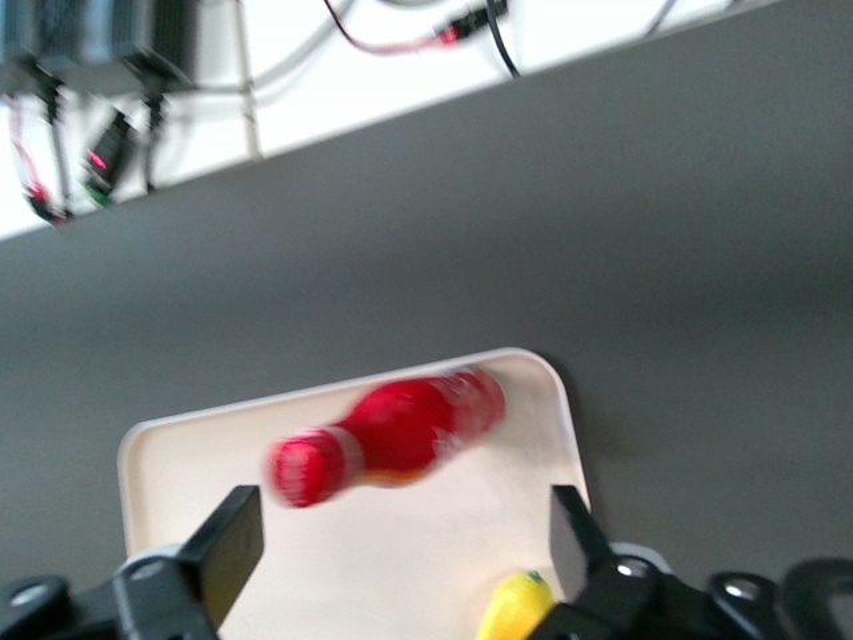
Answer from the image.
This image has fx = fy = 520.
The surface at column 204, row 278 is 0 mm above the table.
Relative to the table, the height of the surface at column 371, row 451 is 170 mm.
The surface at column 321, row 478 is 201 mm above the table.
